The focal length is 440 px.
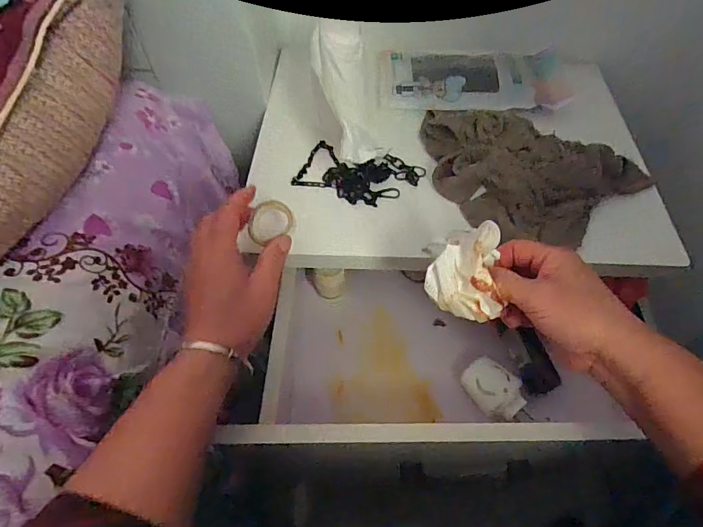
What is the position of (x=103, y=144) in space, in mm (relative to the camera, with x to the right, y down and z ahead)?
(-223, -109, 439)

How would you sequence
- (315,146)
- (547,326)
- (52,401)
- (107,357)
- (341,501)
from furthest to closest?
(315,146)
(341,501)
(107,357)
(52,401)
(547,326)

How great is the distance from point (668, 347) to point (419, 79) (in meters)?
0.44

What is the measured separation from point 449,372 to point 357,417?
0.387ft

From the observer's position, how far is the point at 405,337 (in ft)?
1.80

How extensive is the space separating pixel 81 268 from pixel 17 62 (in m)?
0.15

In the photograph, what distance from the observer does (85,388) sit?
350 millimetres

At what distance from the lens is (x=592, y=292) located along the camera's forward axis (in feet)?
0.95

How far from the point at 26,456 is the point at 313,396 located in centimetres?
25.3

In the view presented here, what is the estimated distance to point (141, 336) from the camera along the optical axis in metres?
0.40

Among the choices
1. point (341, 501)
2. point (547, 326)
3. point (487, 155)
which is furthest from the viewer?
point (487, 155)

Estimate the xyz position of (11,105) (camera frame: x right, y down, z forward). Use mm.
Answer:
(-232, -109, 340)

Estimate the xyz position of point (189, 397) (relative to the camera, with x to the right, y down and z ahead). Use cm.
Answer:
(-10.6, 9.0, 31.2)

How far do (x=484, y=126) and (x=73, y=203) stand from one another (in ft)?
1.33

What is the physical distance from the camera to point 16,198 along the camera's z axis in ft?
1.13

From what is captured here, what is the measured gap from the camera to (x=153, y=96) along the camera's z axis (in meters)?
0.51

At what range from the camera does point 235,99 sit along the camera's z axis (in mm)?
564

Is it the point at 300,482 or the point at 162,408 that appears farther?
the point at 300,482

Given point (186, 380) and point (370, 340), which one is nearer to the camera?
point (186, 380)

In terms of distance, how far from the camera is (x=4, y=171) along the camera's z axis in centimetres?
33.6

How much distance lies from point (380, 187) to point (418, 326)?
0.18 metres

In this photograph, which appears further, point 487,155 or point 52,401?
point 487,155

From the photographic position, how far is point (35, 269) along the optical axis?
1.198ft
